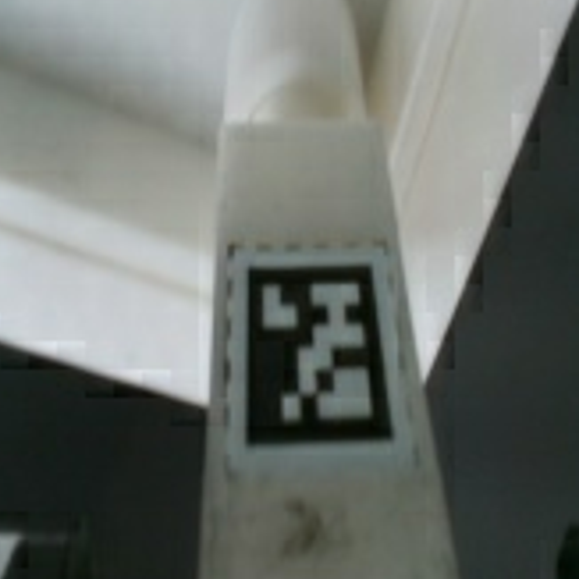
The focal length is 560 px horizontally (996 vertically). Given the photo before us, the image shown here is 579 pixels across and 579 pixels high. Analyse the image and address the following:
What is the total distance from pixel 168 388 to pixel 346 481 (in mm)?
87

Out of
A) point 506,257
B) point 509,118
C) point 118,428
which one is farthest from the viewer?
point 118,428

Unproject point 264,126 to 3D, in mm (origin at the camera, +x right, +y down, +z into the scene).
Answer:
(-5, -18, 107)

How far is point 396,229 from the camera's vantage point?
95mm

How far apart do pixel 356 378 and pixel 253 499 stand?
0.020 meters

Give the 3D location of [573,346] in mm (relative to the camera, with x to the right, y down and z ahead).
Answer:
(96, 11, 191)

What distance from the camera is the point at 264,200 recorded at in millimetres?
98

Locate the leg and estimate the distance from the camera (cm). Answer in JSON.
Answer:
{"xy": [314, 349], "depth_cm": 8.4}

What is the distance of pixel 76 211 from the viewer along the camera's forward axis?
130 mm

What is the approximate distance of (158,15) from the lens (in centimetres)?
13.8

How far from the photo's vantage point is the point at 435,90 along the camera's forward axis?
0.121 metres

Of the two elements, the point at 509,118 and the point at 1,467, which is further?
the point at 1,467

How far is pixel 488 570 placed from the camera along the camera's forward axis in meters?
0.238

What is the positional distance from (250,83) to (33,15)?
2.26 inches

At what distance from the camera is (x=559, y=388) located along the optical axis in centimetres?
19.9

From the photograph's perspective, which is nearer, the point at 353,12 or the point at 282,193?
the point at 282,193

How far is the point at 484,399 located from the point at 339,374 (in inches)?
5.27

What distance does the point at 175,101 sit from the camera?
14.7cm
